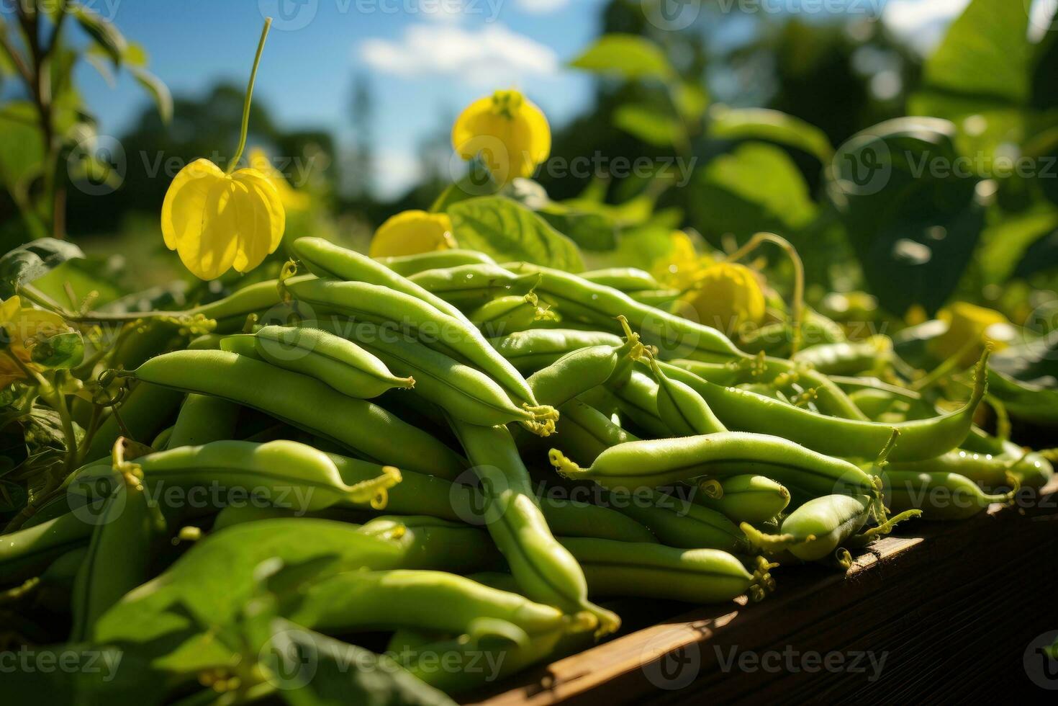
**I'd like to know the width of the green bean located at (303, 408).**
0.5 inches

**Which is farther away in this picture, the flower stem located at (249, 99) or the bean plant leaf located at (512, 233)?**
the bean plant leaf

**Between the blurred leaf located at (907, 211) and the flower stem located at (249, 99), which object is physically bigger?**
the blurred leaf

